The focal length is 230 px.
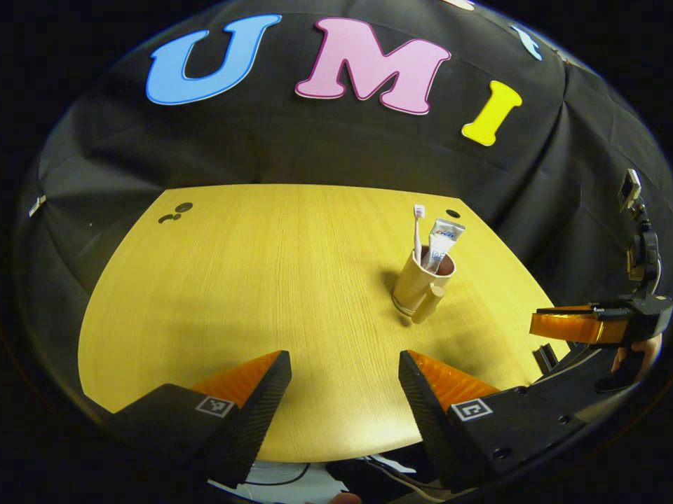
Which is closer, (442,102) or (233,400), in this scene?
(233,400)

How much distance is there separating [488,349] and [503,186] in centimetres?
71.1

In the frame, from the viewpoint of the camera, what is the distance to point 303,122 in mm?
464

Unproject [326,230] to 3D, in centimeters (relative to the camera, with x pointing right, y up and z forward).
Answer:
(-2.3, 5.5, 50.7)

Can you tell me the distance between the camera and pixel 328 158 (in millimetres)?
572

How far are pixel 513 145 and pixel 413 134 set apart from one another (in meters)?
0.40

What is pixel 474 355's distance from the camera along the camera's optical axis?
11.73 inches

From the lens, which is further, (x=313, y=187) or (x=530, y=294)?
(x=313, y=187)

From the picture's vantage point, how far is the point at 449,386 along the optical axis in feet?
0.28

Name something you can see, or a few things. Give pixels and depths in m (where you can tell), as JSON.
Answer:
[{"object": "cream cup", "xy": [416, 280], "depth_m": 0.321}, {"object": "toothpaste", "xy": [442, 242], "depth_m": 0.300}, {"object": "toothbrush", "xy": [418, 231]}, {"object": "wooden desktop", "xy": [252, 294], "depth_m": 0.350}]

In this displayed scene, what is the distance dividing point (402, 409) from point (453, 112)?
0.76 metres

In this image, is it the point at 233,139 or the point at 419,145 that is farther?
the point at 419,145

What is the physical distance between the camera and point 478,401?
5.9cm

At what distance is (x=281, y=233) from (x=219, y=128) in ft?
1.18

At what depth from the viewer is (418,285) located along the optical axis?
0.32m

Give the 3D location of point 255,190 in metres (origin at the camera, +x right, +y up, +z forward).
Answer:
(-0.239, 0.204, 0.608)

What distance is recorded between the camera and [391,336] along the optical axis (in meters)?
0.32

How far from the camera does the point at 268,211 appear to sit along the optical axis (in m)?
0.54
